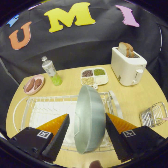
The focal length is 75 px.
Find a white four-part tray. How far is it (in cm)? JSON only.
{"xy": [94, 76], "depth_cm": 45.8}
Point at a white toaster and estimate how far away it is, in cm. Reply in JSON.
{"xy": [128, 66], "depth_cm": 28.6}
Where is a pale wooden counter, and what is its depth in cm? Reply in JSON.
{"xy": [134, 98], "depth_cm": 33.3}
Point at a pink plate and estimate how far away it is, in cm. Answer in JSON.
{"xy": [34, 84], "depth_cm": 48.2}
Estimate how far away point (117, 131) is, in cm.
7.5
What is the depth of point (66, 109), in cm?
31.6
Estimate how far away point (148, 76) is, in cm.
41.6
